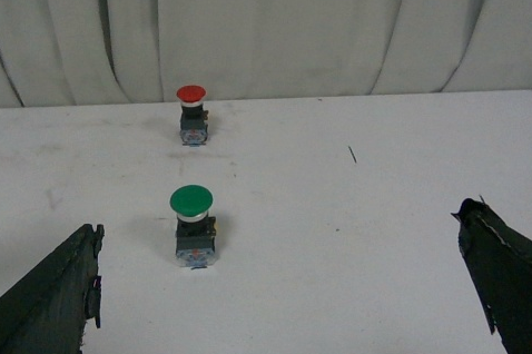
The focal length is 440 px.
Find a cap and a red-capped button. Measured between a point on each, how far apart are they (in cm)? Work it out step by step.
Cap: pixel (193, 199), depth ≈ 40.4 cm
Red-capped button: pixel (189, 94), depth ≈ 58.5 cm
Gap across the image ≈ 11.1 cm
Depth gap = 58.5 - 40.4 = 18.1 cm
Distance = √(gap across the image² + depth gap²) = √(11.1² + 18.1²) = 21.2 cm
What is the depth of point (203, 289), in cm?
40.8
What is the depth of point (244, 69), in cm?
68.3
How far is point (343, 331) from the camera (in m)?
0.368
